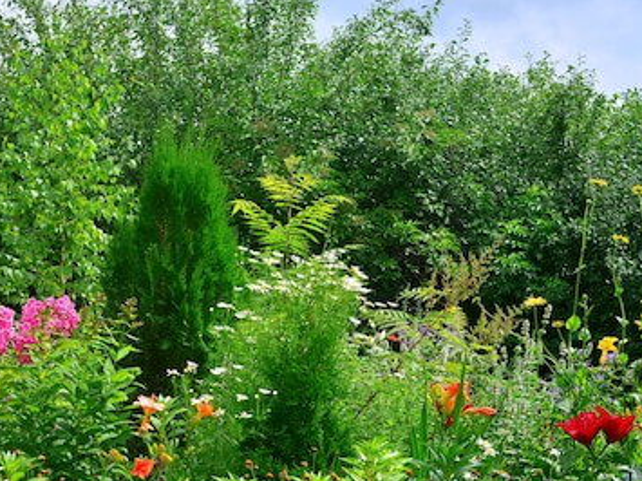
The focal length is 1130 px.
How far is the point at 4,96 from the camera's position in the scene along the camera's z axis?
13.5 m

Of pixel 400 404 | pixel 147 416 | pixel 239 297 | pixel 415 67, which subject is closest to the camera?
pixel 147 416

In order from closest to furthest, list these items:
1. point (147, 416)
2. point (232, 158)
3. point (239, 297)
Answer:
point (147, 416), point (239, 297), point (232, 158)

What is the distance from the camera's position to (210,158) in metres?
6.44

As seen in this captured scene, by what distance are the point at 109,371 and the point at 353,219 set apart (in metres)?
7.92

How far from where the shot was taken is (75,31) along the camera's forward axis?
14.0 metres

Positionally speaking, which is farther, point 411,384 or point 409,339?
point 409,339

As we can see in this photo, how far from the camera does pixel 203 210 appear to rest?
6076 millimetres

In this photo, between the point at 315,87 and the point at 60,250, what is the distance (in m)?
4.19

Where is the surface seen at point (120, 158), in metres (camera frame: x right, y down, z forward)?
(-2.22, -0.91, 12.45)

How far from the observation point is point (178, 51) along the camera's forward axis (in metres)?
13.8

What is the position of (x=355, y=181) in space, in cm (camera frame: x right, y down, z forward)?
(38, -66, 1282)

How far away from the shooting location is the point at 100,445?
426cm

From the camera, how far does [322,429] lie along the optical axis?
4312mm

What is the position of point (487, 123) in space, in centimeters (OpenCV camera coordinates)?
(217, -153, 1506)

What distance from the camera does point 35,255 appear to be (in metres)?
9.81

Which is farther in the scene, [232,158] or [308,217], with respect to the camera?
[232,158]

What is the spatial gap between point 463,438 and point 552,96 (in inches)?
479

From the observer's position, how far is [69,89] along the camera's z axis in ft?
33.1

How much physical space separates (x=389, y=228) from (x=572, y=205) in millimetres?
2948

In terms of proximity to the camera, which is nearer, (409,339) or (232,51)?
(409,339)

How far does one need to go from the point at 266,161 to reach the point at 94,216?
96.1 inches

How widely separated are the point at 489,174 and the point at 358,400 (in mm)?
9412
